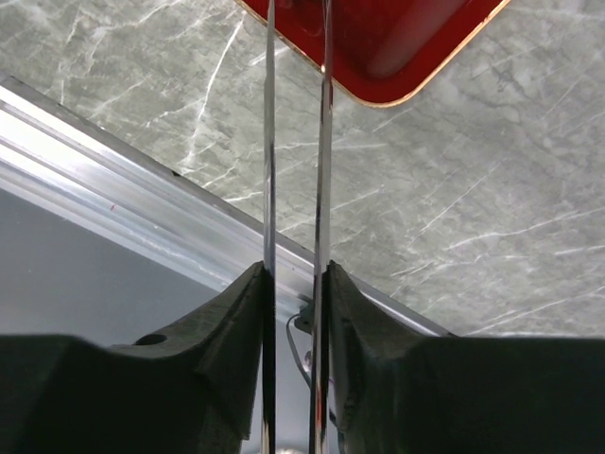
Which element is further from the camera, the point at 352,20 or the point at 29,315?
the point at 29,315

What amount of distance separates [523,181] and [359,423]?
11.10 inches

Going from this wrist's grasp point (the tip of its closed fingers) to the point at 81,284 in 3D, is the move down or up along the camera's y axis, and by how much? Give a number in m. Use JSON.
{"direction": "down", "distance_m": 0.040}

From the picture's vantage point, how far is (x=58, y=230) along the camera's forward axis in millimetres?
320

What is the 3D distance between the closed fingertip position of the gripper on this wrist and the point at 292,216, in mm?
166

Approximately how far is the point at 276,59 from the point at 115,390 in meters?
0.226

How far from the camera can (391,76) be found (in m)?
0.234

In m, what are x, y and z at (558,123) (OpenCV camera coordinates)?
(0.174, -0.071, 0.258)

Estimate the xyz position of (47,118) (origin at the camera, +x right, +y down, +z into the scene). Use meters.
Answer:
(-0.183, -0.074, 0.257)

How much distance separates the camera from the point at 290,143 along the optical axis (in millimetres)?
270

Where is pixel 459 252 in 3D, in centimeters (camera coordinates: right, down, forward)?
(13.8, 2.5, 34.0)

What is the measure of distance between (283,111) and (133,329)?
0.309m

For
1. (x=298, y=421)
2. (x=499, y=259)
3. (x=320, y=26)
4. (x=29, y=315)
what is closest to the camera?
(x=320, y=26)

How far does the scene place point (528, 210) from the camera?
0.308 metres

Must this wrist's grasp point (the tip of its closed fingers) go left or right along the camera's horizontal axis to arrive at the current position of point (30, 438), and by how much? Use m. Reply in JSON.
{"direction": "left", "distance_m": 0.017}

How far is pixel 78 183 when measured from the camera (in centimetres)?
29.1

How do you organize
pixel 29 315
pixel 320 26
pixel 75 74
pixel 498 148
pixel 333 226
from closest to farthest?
pixel 320 26 → pixel 75 74 → pixel 498 148 → pixel 333 226 → pixel 29 315

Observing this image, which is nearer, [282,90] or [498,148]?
[282,90]

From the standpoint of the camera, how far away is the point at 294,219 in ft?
1.036

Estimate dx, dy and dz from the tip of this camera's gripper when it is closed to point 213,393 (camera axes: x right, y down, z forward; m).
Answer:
(-0.012, 0.013, -0.081)

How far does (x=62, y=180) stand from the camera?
28.9cm

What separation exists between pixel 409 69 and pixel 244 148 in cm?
12.5

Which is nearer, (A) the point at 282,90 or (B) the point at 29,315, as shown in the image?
(A) the point at 282,90

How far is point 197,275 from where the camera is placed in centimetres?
35.7

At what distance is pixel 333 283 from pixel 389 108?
0.172 meters

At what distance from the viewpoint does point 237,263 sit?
0.347m

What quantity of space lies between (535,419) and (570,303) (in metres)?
0.445
